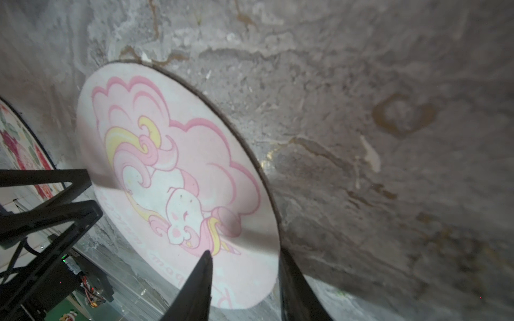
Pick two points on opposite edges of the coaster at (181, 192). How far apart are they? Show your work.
Real size: about 16.8 cm
Opposite edges: (91, 75), (267, 294)
Size in the image = sqrt((267 - 91)^2 + (294 - 75)^2) = 281 px
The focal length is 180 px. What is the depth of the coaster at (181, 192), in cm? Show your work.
Depth = focal length * real size / size in the image = 180 * 16.8 / 281 = 10.8 cm
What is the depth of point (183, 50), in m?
0.08
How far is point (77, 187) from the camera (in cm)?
15.7
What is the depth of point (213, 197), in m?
0.10
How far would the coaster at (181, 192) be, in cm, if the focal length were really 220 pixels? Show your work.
Depth = focal length * real size / size in the image = 220 * 16.8 / 281 = 13.2 cm
